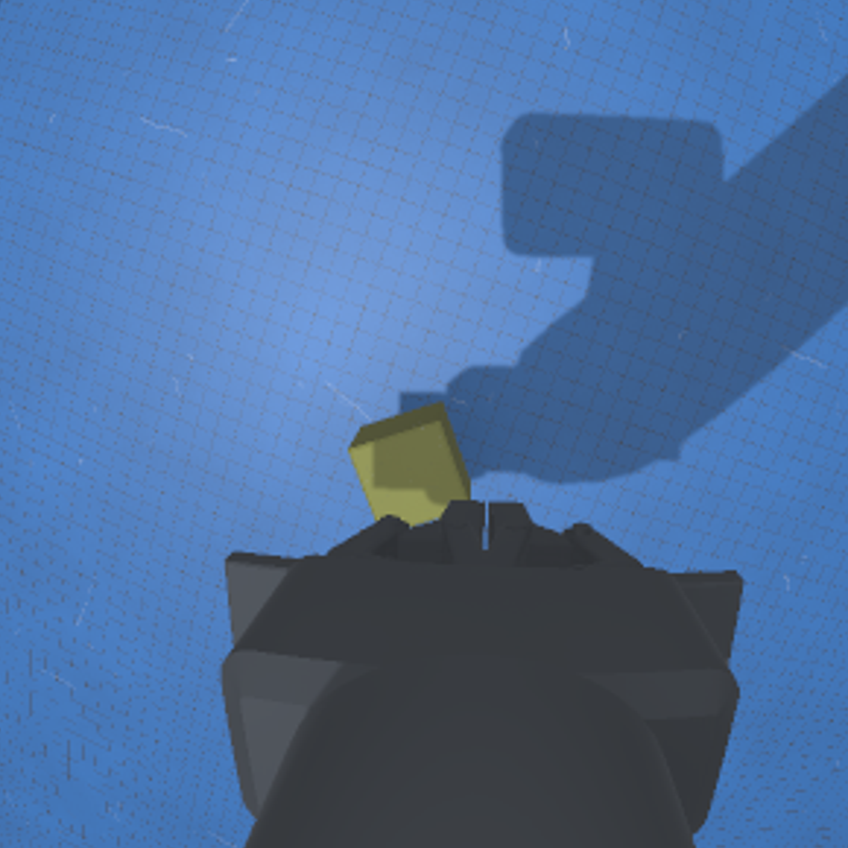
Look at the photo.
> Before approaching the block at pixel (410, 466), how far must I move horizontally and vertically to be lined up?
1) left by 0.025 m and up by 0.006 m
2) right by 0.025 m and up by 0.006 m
1
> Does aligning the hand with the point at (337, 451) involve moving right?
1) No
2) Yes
1
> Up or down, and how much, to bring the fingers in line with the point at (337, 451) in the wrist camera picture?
up by 0.002 m
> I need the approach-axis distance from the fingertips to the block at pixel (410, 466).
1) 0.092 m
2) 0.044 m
2
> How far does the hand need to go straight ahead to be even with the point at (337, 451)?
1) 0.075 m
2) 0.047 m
1
